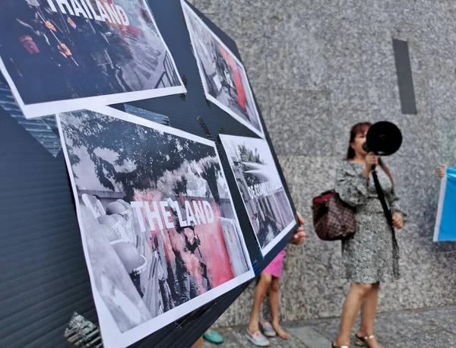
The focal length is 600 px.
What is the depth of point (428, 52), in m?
6.314
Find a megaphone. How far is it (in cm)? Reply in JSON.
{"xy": [383, 139], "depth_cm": 366.4}
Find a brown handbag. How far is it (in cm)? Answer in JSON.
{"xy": [333, 217], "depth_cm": 434.5}
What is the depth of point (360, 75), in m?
5.881
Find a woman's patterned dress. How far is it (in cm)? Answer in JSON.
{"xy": [370, 226], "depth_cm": 433.2}
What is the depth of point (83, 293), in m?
2.055
